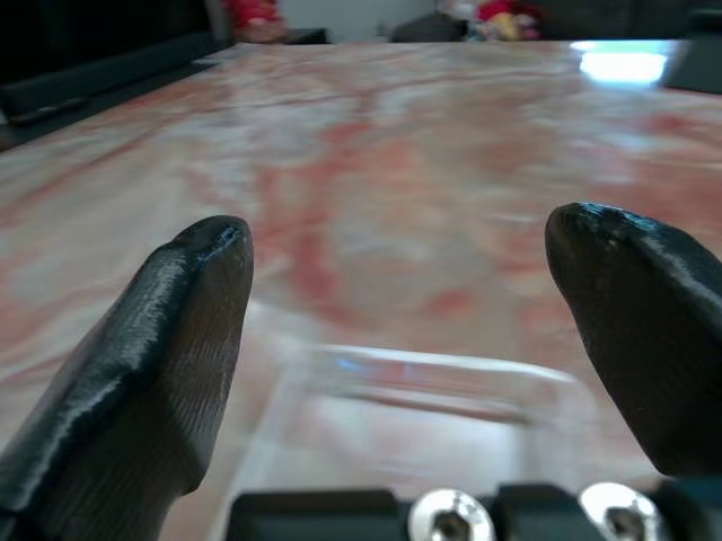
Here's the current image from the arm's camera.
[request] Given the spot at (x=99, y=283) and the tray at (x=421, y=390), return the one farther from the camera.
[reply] The spot at (x=99, y=283).
